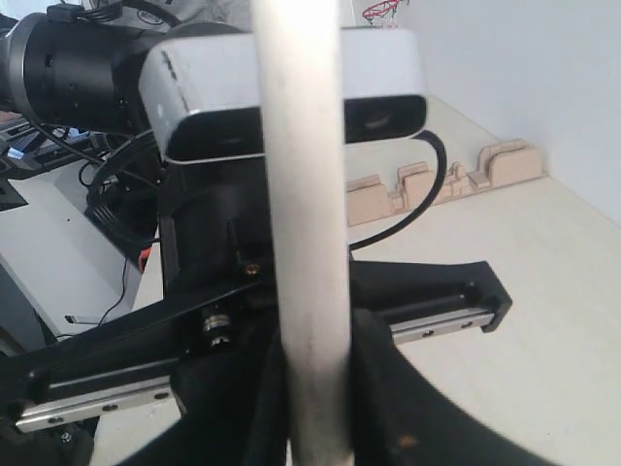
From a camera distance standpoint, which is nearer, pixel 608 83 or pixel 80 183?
pixel 608 83

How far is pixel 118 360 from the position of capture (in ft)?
0.493

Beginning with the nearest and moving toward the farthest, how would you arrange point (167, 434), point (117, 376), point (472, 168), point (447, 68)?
point (167, 434), point (117, 376), point (472, 168), point (447, 68)

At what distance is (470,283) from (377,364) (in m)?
0.083

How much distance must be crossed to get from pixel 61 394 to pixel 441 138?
929 mm

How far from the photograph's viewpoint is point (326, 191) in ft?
0.258

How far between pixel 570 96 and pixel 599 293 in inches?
11.98

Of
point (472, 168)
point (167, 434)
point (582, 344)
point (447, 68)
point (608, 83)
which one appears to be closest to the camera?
point (167, 434)

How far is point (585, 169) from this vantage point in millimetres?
698

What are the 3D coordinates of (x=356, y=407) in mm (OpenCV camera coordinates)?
(9, 38, 95)

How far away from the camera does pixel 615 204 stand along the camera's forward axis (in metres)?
0.651

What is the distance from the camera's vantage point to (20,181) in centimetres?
112.7

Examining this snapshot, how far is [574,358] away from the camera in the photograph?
0.485 m

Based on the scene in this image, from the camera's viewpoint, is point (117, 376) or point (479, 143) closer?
point (117, 376)

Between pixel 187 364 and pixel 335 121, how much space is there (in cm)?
10.1

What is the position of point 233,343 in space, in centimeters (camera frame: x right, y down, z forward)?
(-2.4, 4.0, 14.9)

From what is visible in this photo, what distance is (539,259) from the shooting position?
621 mm

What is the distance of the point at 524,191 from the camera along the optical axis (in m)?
0.759

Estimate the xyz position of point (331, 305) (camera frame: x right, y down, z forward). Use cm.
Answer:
(0.4, 1.7, 8.6)

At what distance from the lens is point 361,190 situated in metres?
0.769

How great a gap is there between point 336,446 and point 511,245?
0.622 m

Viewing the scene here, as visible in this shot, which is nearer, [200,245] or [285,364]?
[285,364]

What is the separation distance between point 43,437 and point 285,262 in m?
0.507
